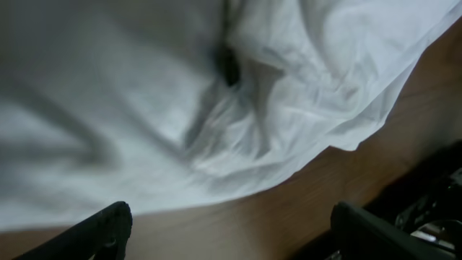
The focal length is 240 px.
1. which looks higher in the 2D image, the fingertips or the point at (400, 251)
In the 2D image, the fingertips appear higher than the point at (400, 251).
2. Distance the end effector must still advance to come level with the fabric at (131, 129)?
42 millimeters or so.
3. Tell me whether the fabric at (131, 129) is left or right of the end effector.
Looks like left.
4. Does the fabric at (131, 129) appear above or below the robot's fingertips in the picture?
The fabric at (131, 129) appears above the robot's fingertips in the picture.
